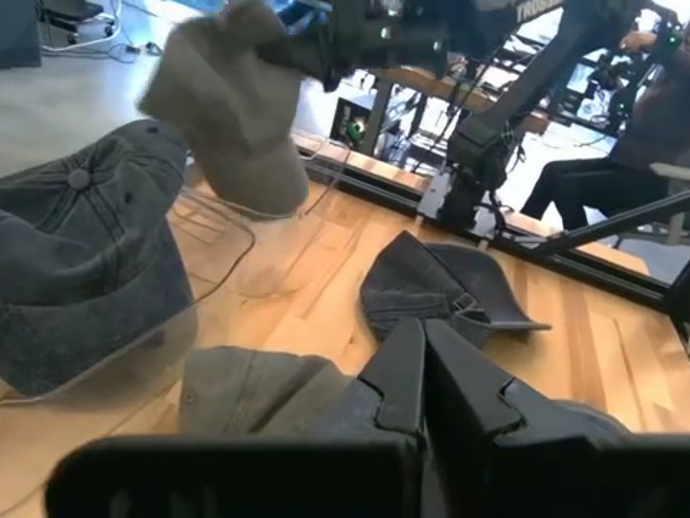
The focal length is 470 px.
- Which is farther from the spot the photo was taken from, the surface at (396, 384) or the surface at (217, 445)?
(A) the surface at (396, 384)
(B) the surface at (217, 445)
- A
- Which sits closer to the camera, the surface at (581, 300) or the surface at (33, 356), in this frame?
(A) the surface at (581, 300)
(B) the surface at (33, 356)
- B
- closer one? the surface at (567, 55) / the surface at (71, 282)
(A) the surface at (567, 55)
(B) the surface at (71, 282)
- B
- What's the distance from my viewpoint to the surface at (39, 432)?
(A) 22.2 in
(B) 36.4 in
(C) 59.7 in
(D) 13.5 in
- D
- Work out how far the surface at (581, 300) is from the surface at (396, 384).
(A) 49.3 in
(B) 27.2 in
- B
